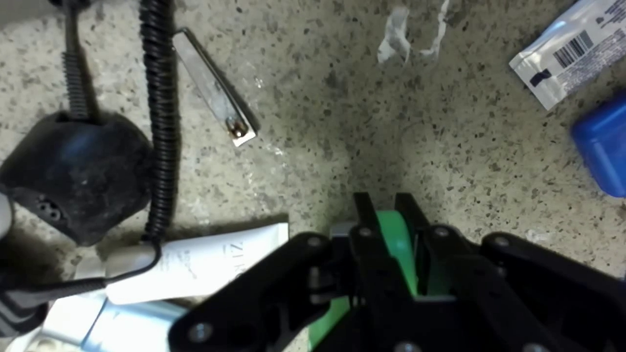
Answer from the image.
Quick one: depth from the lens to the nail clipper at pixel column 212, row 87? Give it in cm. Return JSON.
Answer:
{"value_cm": 16.7}
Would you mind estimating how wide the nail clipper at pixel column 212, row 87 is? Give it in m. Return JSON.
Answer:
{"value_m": 0.012}
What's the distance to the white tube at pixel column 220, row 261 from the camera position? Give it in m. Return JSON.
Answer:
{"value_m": 0.193}
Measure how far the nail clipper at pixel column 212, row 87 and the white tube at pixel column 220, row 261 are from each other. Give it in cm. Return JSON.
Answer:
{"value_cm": 9.1}
